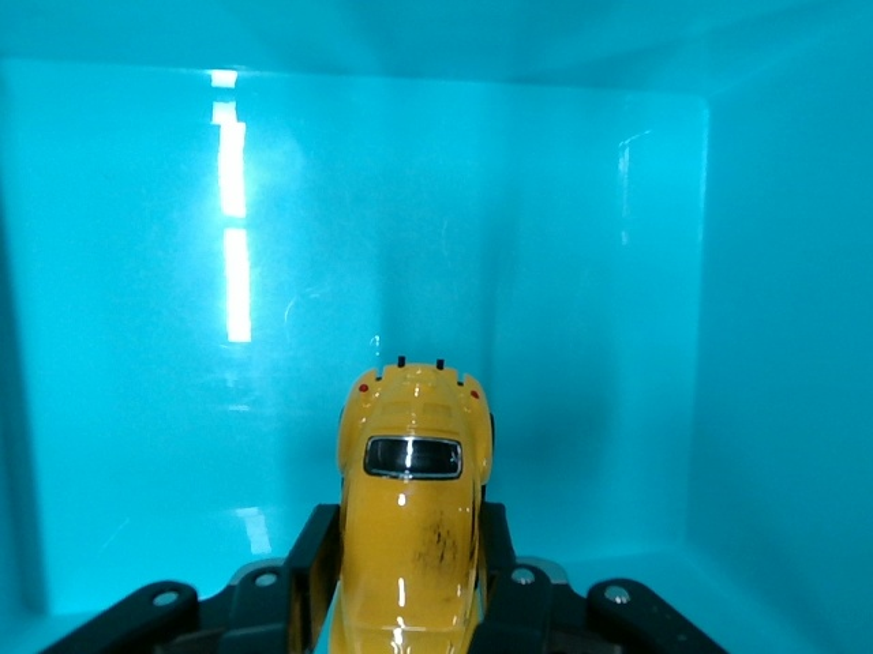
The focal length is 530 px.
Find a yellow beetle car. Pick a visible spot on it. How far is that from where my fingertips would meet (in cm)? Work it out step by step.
Where the fingertips would meet: at (407, 532), depth ≈ 16.4 cm
Yellow beetle car: at (416, 428), depth ≈ 14.2 cm
Forward = object depth - fingertip depth = 14.2 - 16.4 = -2.2 cm
Right of the fingertips ≈ 0.4 cm
Down from the fingertips ≈ -3.7 cm
Total distance = √(forward² + right² + down²) = √((-2.2)² + 0.4² + (-3.7)²) = 4.3 cm
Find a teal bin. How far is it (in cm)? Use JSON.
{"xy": [598, 205], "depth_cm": 23.3}
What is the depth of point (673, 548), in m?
0.261
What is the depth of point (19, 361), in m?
0.202
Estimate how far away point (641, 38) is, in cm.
18.5
